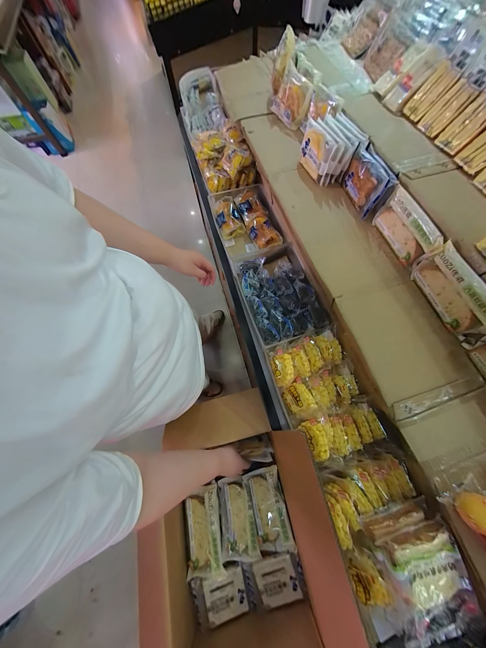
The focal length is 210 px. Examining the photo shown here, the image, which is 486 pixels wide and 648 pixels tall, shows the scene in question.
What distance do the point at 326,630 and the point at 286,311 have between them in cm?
67.2

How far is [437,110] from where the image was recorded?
50.1cm

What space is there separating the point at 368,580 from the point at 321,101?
3.825ft

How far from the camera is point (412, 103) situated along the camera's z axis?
1.751 feet

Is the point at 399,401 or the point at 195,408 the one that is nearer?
the point at 399,401

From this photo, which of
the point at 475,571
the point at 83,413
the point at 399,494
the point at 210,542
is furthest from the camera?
the point at 210,542

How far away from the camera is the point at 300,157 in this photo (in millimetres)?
653

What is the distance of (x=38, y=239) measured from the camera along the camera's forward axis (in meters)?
0.209

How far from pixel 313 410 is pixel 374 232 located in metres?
0.473

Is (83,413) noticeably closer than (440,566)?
Yes

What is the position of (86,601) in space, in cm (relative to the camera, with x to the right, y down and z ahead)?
(-75.3, 133.4, 101.9)

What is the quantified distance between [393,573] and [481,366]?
0.386 m

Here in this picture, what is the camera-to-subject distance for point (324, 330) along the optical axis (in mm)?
559

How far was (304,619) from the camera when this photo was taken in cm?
48.8

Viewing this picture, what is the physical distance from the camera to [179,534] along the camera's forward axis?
56.6 cm

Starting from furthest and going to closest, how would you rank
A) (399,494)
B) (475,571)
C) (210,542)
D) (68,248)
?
(210,542)
(399,494)
(475,571)
(68,248)

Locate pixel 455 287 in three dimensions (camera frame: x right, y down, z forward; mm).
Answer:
(414, -71, 413)

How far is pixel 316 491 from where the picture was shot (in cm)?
40.0

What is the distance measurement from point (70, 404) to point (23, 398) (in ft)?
0.118

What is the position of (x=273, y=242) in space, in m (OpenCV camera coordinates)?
(0.103, -0.276, 0.719)

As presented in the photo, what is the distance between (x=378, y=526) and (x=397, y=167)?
73.8cm

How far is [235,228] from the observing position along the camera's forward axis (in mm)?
763

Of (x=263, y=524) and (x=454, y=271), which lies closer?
(x=454, y=271)
